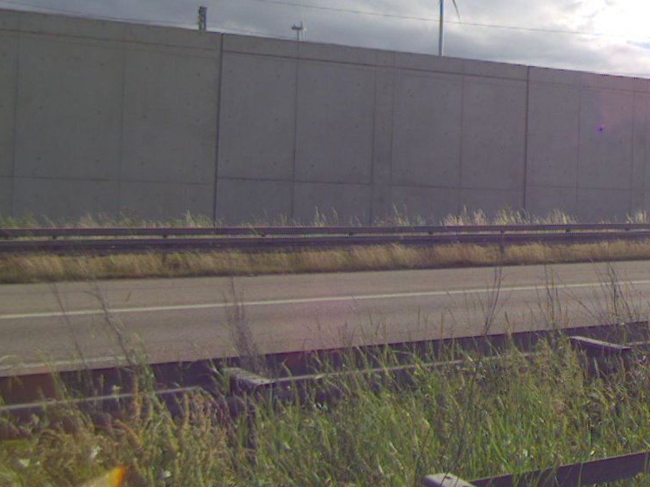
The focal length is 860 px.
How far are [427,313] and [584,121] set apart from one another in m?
19.9

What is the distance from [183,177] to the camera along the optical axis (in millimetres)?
24423

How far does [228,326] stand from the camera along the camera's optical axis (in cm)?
1006

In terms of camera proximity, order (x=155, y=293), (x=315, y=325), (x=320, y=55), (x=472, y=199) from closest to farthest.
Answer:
(x=315, y=325) → (x=155, y=293) → (x=320, y=55) → (x=472, y=199)

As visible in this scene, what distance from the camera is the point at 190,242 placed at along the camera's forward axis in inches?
727

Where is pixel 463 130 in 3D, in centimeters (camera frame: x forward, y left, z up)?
(2711, -441, 346)

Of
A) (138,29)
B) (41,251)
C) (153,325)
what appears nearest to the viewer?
(153,325)

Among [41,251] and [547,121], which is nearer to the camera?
[41,251]

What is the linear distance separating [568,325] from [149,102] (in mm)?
16951

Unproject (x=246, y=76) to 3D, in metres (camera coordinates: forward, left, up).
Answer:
(24.78, 2.11, 4.50)

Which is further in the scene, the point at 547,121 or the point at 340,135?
the point at 547,121

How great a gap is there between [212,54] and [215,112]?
154 centimetres

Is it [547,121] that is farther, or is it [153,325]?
[547,121]

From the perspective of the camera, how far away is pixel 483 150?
27370mm

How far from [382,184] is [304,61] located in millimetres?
4221

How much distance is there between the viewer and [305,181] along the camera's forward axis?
2551 centimetres

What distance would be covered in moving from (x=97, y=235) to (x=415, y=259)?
21.6 ft

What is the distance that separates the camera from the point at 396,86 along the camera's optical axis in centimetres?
2624

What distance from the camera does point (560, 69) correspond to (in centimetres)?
2820

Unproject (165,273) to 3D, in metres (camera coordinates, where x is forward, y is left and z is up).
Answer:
(17.20, 2.86, -0.51)

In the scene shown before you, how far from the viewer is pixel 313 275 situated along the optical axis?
1644 cm

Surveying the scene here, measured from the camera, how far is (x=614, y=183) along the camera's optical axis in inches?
1149

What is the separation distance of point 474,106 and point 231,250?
11674mm
